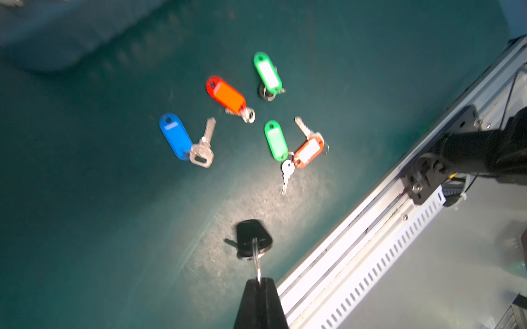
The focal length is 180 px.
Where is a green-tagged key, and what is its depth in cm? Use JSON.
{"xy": [273, 130], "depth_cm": 23.2}
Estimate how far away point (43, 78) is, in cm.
16.5
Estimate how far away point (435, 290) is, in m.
0.369
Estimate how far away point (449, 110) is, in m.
0.331
